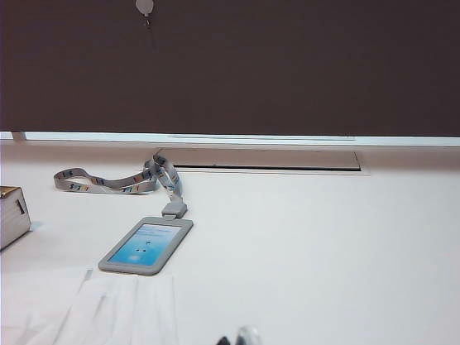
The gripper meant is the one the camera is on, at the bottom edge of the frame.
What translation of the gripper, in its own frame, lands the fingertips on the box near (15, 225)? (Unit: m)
left: 0.293, then down: 0.176, then forward: 0.289
